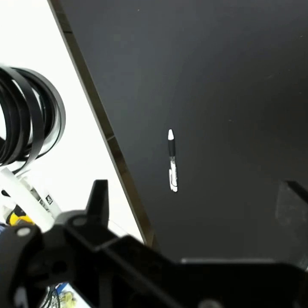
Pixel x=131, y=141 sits 63 centimetres from the camera.
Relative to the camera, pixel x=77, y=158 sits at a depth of 68 centimetres.
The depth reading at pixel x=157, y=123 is 61 centimetres.
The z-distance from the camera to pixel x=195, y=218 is 67 centimetres.
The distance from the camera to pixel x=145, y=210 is 67 centimetres.
